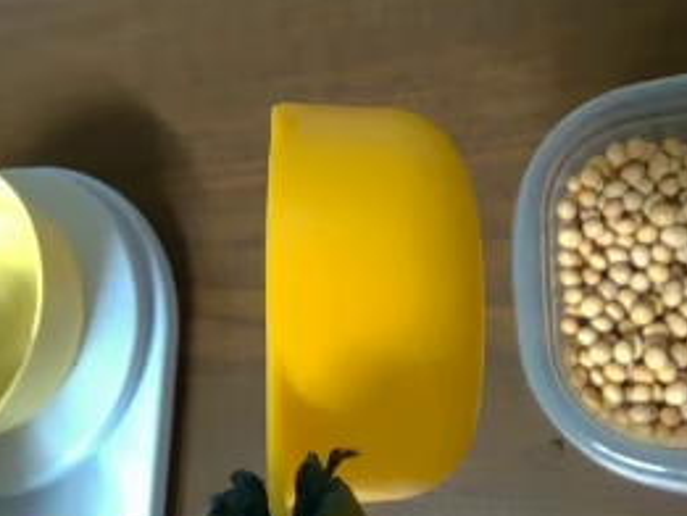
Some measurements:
Suppose a sheet of paper hides the photo's right half. Would most of the scale at (22, 512) be hidden?

no

If this photo were rotated 90 degrees clockwise, would the scale at (22, 512) end up nearer the bottom or top?

top

